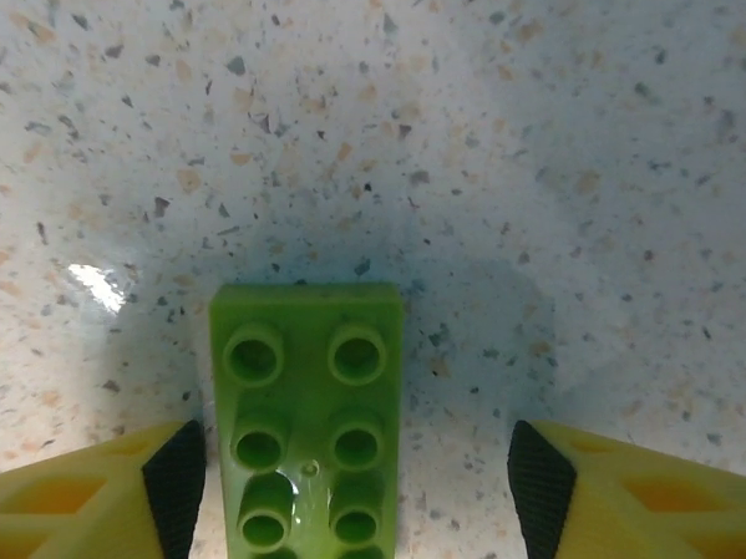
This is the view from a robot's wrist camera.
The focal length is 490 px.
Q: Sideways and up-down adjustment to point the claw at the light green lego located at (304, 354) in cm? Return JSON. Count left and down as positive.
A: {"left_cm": 0.9, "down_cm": -2.4}
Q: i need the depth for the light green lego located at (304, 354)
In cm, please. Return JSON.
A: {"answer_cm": 8.0}
